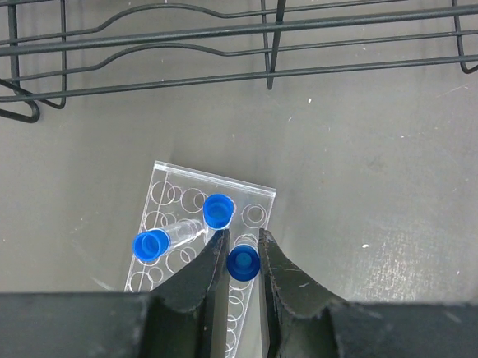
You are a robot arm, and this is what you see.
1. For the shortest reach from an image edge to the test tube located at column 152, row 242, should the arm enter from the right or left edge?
left
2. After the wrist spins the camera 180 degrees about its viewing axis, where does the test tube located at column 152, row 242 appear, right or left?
right
